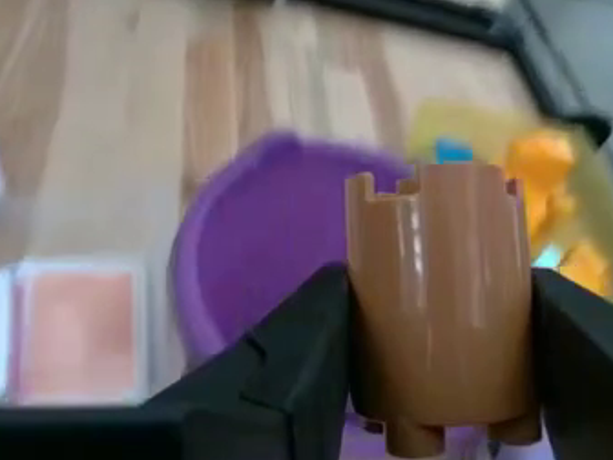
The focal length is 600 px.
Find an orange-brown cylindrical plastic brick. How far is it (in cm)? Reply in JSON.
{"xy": [440, 261], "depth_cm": 8.9}
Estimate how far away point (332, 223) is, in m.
0.356
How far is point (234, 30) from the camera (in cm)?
58.2
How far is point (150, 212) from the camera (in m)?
0.411
